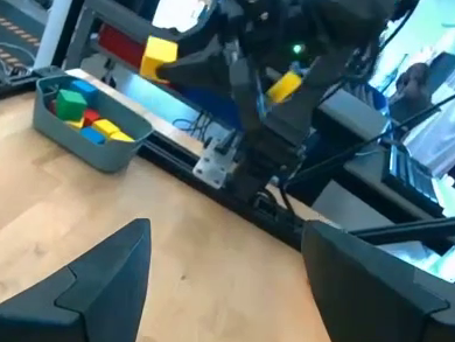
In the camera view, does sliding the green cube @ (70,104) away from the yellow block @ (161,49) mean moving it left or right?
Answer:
Left
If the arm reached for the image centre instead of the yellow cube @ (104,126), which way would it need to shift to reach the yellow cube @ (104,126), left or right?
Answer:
Left
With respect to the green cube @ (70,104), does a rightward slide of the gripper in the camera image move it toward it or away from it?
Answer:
Away from it
